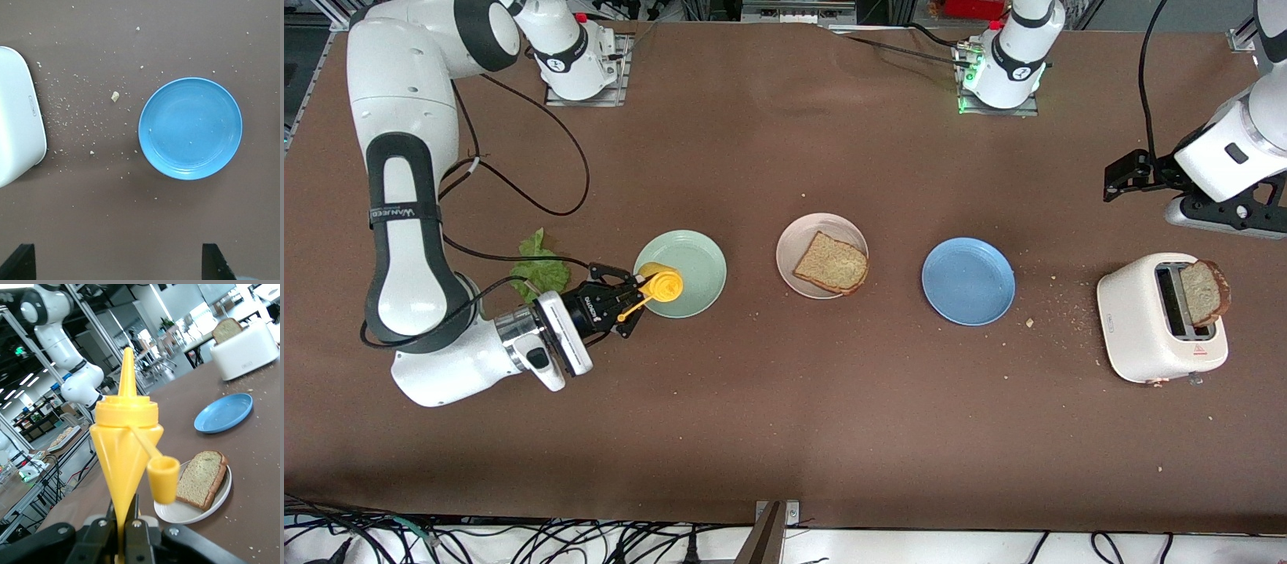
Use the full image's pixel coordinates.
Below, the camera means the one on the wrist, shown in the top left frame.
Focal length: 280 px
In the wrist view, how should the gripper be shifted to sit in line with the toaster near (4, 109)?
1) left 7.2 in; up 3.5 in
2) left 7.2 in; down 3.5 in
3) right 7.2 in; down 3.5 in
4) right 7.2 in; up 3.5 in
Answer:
1)
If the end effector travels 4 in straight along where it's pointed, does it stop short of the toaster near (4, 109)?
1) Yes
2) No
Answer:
1)
